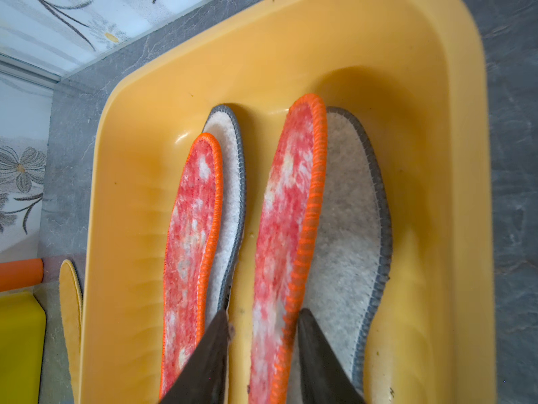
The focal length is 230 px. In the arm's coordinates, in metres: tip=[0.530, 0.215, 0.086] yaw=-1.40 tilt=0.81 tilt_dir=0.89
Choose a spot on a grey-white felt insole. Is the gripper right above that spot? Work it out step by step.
Grey-white felt insole: at (346, 227)
Where the gripper would land: (307, 296)
Offset right in the image ≈ 0.023 m
Offset up in the image ≈ 0.039 m
Image right, in the arm's axes = (cos(yaw), sin(yaw)) = (cos(-1.40), sin(-1.40)) = (0.170, -0.985)
Image up, in the arm's axes = (-sin(yaw), cos(yaw)) = (0.985, 0.170)
Move = offset right × image right + offset up × image up = 0.023 × (0.170, -0.985) + 0.039 × (0.985, 0.170) = (0.042, -0.016) m
Target = tip + move = (0.530, 0.215) + (0.042, -0.016) = (0.572, 0.199) m
Distance to move = √(0.042² + (-0.016)²) = 0.045 m
Lined up (within 0.02 m)? 0.045 ≥ 0.02, so no
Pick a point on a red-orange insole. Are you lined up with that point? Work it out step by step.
Red-orange insole: at (283, 227)
Where the gripper would land: (307, 296)
Offset right in the image ≈ 0.008 m, ignoring height (the point only appears left of the landing spot because of the viewpoint)
Offset up in the image ≈ 0.038 m
Image right, in the arm's axes = (cos(yaw), sin(yaw)) = (cos(-1.40), sin(-1.40)) = (0.170, -0.985)
Image up, in the arm's axes = (-sin(yaw), cos(yaw)) = (0.985, 0.170)
Move = offset right × image right + offset up × image up = 0.008 × (0.170, -0.985) + 0.038 × (0.985, 0.170) = (0.039, -0.001) m
Target = tip + move = (0.530, 0.215) + (0.039, -0.001) = (0.569, 0.214) m
Distance to move = √(0.039² + (-0.001)²) = 0.039 m
Lined up (within 0.02 m)? 0.039 ≥ 0.02, so no
